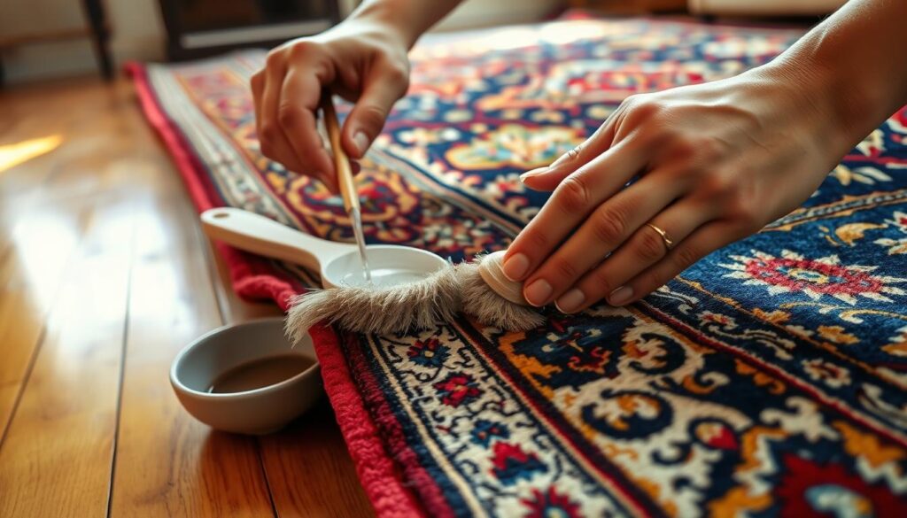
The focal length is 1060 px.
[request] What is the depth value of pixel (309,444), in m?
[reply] 0.624
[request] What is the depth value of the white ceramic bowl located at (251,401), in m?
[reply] 0.594
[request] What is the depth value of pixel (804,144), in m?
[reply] 0.586
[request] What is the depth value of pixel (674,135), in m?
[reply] 0.577
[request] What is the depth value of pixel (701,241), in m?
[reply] 0.590
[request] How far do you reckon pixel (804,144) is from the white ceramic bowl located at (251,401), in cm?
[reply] 33.8
